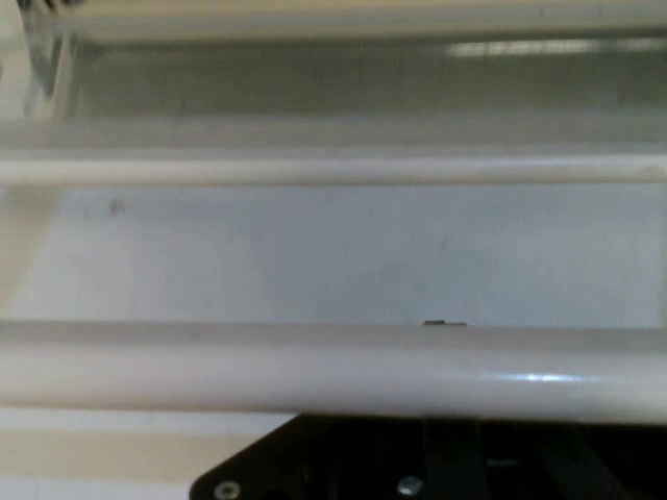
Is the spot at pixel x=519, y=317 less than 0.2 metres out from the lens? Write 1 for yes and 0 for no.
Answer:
0
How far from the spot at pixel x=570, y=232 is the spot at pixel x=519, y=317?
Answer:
0.054 metres
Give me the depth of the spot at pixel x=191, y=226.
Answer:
0.353 metres
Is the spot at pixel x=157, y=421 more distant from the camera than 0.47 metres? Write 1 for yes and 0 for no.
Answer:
0
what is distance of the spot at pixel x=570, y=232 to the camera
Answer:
0.328 metres
